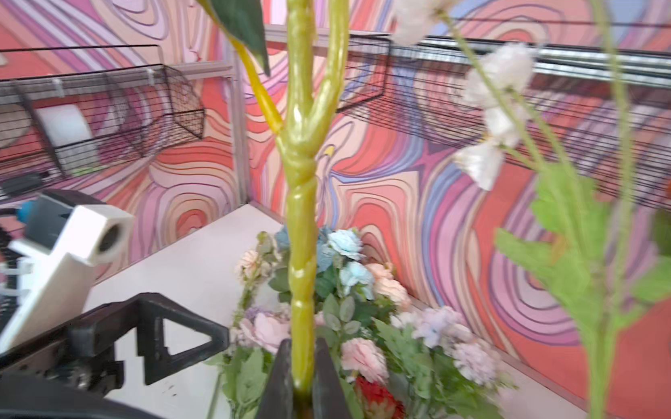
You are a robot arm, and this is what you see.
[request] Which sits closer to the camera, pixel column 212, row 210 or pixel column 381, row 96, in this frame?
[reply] pixel column 381, row 96
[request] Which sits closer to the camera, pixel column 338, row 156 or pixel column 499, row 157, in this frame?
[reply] pixel column 499, row 157
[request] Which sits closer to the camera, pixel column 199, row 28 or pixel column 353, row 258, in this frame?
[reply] pixel column 353, row 258
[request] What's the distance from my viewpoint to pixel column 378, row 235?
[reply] 64.6 cm
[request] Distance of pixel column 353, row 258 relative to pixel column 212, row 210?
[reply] 52.2 cm
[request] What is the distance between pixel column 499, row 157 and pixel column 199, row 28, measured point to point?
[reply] 67.1 cm
